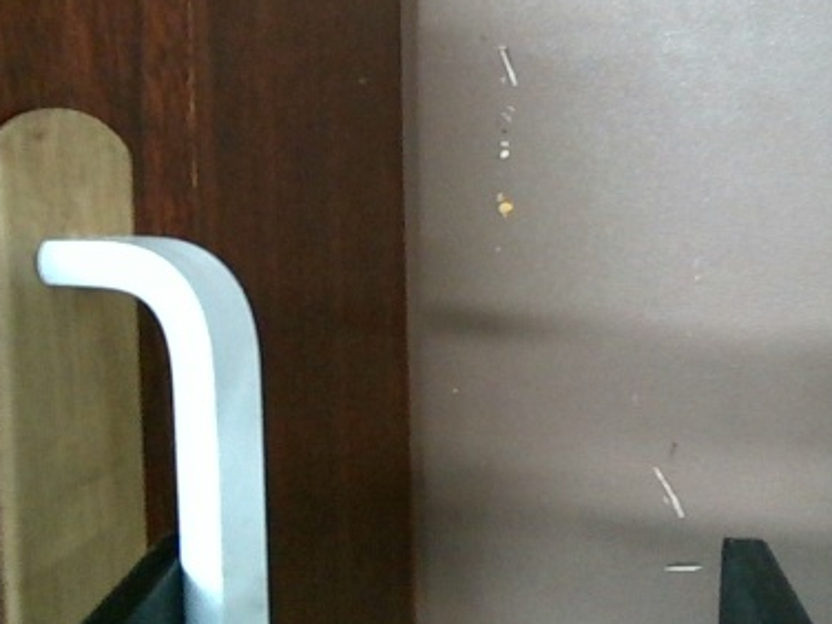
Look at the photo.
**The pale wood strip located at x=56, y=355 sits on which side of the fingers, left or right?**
With respect to the fingers, the pale wood strip located at x=56, y=355 is located on the left.

